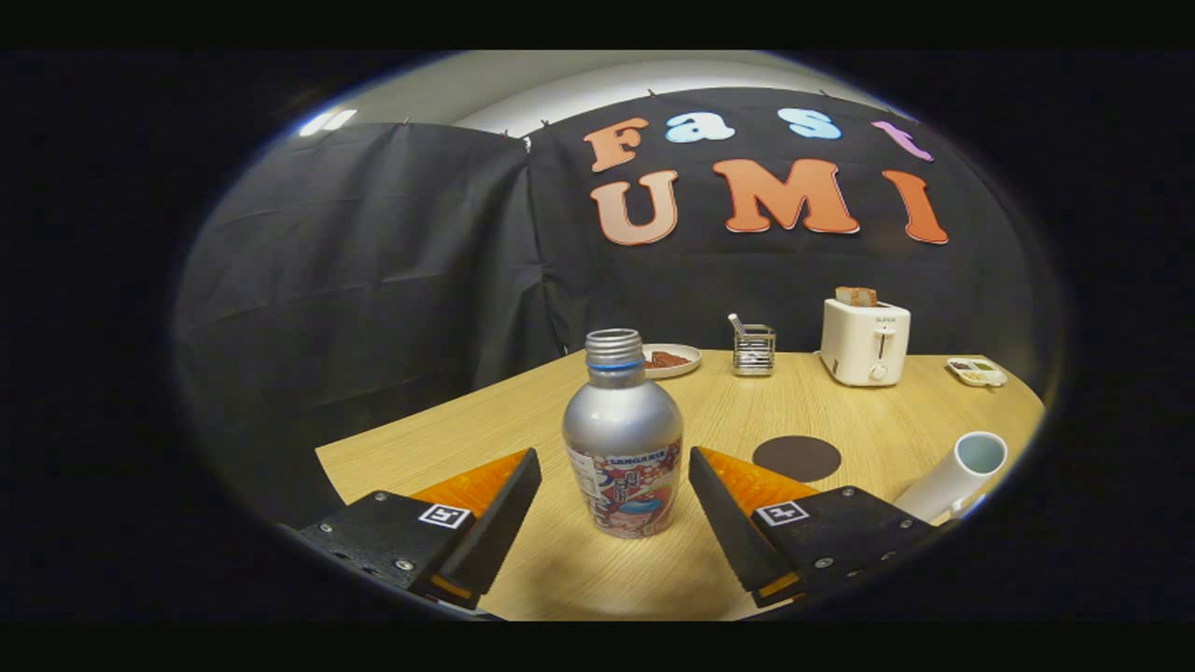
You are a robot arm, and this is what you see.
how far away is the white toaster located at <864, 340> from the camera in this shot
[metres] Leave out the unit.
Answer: 0.384
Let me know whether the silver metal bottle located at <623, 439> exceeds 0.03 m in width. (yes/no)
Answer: Yes
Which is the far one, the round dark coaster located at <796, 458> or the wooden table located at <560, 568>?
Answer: round dark coaster
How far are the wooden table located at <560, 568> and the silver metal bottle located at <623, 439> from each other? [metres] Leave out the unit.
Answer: 0.133
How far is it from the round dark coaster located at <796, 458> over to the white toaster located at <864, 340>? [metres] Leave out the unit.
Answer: 0.301
